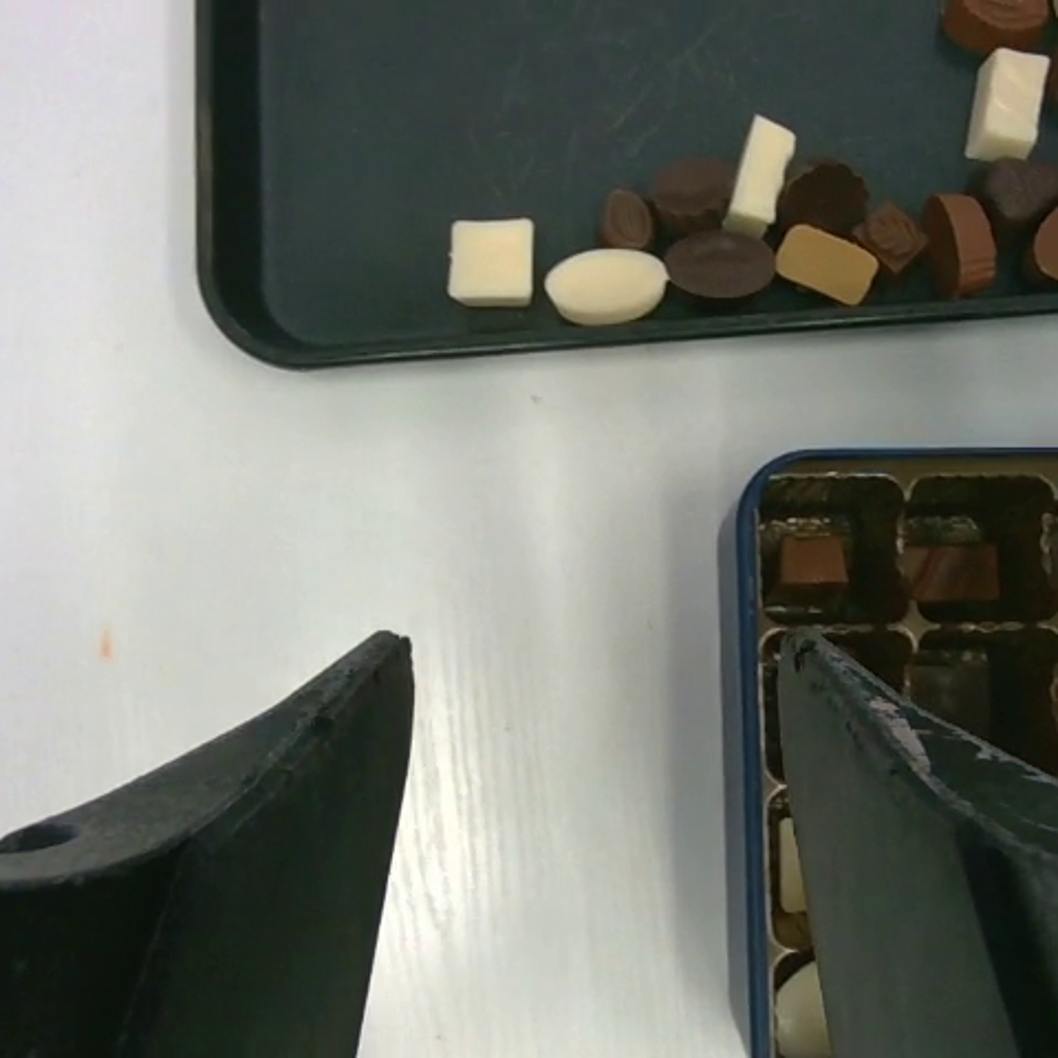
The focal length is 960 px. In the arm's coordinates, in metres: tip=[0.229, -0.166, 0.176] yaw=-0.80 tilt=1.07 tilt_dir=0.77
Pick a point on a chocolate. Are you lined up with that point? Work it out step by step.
Chocolate: pixel (717, 263)
Spot straight below the gripper: (601, 683)
Gap right in the picture ≈ 0.040 m
Gap up in the picture ≈ 0.136 m
Picture right, in the arm's axes = (cos(yaw), sin(yaw)) = (cos(-0.80), sin(-0.80)) = (0.697, -0.717)
Picture up, in the arm's axes = (-sin(yaw), cos(yaw)) = (0.717, 0.697)
Move = gap right * picture right + gap up * picture up = 0.040 * (0.697, -0.717) + 0.136 * (0.717, 0.697) = (0.125, 0.066) m
Goal = tip + move = (0.229, -0.166) + (0.125, 0.066) = (0.354, -0.100) m
Distance to move = sqrt(0.125^2 + 0.066^2) = 0.141 m
Lined up (within 0.02 m)? 0.141 >= 0.02, so no
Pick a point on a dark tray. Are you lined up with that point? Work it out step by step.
Dark tray: pixel (400, 120)
Spot straight below the gripper: (601, 683)
Gap right in the picture ≈ -0.071 m
Gap up in the picture ≈ 0.201 m
Picture right, in the arm's axes = (cos(yaw), sin(yaw)) = (cos(-0.80), sin(-0.80)) = (0.697, -0.717)
Picture up, in the arm's axes = (-sin(yaw), cos(yaw)) = (0.717, 0.697)
Move = gap right * picture right + gap up * picture up = -0.071 * (0.697, -0.717) + 0.201 * (0.717, 0.697) = (0.095, 0.191) m
Goal = tip + move = (0.229, -0.166) + (0.095, 0.191) = (0.324, 0.025) m
Distance to move = sqrt(0.095^2 + 0.191^2) = 0.213 m
Lined up (within 0.02 m)? 0.213 >= 0.02, so no
